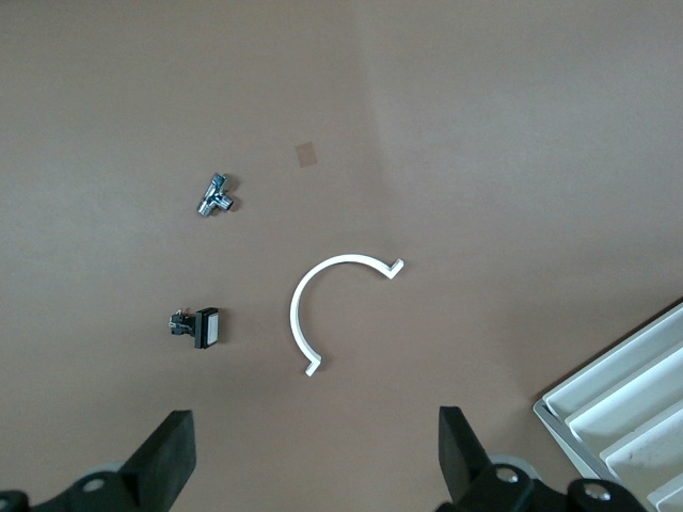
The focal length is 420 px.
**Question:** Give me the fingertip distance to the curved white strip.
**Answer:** The curved white strip is 39.2 centimeters away.

